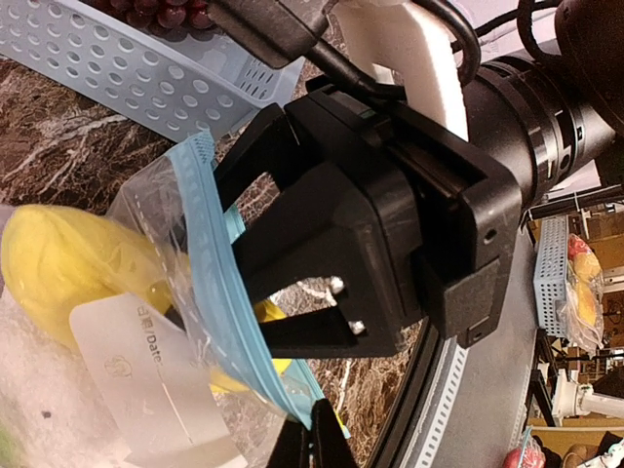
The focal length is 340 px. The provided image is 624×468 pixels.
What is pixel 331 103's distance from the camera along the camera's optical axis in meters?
0.099

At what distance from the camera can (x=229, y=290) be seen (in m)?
0.076

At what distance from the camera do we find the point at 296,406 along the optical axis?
0.079m

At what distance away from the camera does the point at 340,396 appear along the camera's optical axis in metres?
0.259

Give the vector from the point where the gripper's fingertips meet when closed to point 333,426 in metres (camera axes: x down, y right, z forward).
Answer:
(-0.007, 0.005, -0.019)

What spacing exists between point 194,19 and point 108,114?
0.306 feet

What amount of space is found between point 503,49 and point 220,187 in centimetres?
64.5

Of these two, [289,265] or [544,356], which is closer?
[289,265]

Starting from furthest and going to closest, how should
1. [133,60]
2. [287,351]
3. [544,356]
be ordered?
[544,356]
[133,60]
[287,351]

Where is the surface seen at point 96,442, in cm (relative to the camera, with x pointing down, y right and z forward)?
(12.0, -12.0, 14.2)

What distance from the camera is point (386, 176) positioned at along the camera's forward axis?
0.222ft

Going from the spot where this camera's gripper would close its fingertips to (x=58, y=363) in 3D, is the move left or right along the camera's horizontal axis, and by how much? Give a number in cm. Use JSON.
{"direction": "left", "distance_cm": 13.8}

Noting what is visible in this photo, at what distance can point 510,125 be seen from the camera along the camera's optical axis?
0.084 metres

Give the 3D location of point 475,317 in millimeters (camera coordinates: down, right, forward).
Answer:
(22, 46, 80)

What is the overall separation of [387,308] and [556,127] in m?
0.081

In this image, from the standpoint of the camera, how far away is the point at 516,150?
85 millimetres

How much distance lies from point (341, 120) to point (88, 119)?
0.176m

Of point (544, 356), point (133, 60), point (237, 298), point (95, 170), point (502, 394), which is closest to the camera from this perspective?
point (237, 298)

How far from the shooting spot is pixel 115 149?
18.5cm

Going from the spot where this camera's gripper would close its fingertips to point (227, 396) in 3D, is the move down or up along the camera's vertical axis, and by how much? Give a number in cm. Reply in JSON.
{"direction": "down", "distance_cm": 5.3}

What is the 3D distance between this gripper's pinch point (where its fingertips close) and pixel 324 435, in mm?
23

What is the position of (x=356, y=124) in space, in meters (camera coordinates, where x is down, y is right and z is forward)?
(-0.030, 0.014, 0.085)

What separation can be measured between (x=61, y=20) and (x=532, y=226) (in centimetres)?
95.8

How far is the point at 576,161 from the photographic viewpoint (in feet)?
0.300

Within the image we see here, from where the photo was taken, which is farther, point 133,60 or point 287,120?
point 133,60

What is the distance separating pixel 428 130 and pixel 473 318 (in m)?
0.050

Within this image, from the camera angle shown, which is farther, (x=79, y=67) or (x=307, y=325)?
(x=79, y=67)
